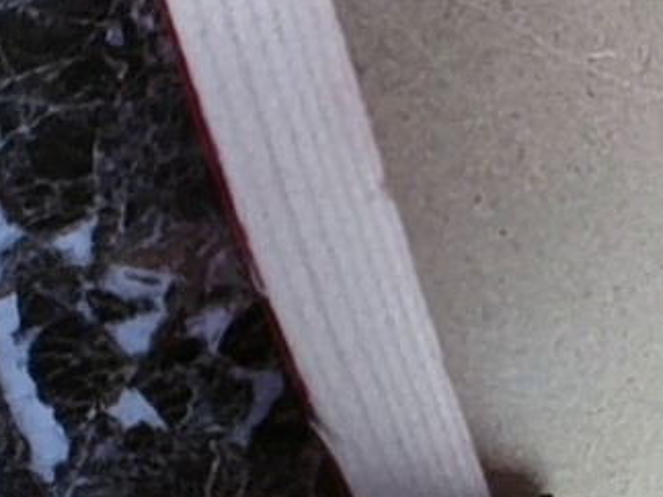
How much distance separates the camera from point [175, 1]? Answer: 72 mm
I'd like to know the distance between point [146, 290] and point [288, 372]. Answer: 22 mm
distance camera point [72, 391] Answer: 87 mm
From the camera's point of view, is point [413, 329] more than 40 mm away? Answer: Yes
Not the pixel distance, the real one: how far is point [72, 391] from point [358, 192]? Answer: 45 mm
